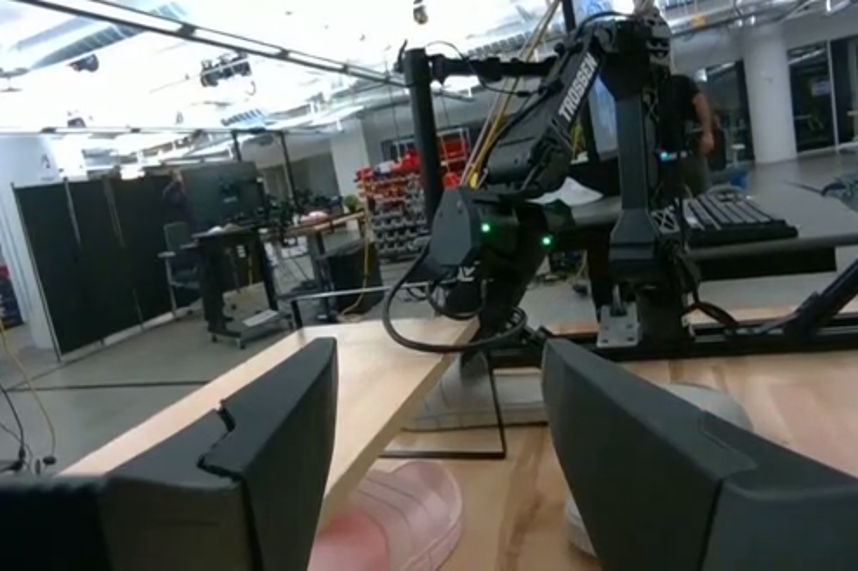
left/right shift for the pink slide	left by 0.008 m
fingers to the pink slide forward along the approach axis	0.221 m
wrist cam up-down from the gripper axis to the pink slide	down by 0.269 m
